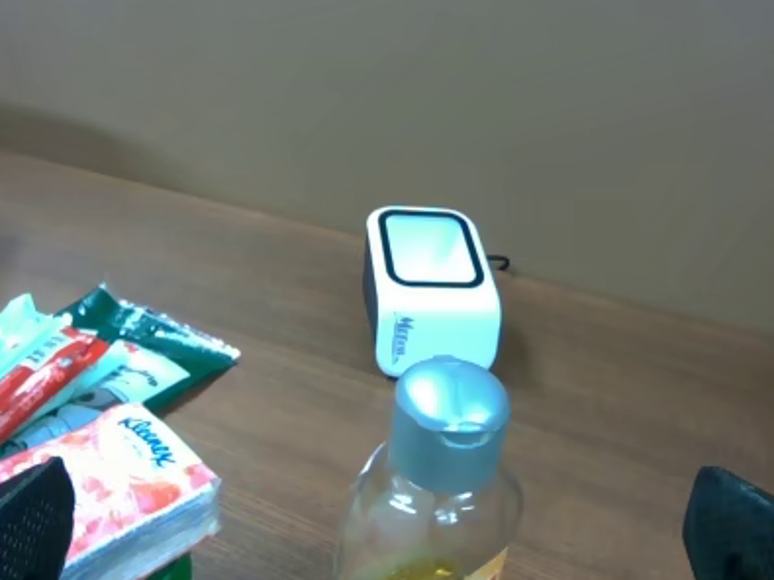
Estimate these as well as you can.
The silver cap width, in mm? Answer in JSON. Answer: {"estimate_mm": 29}
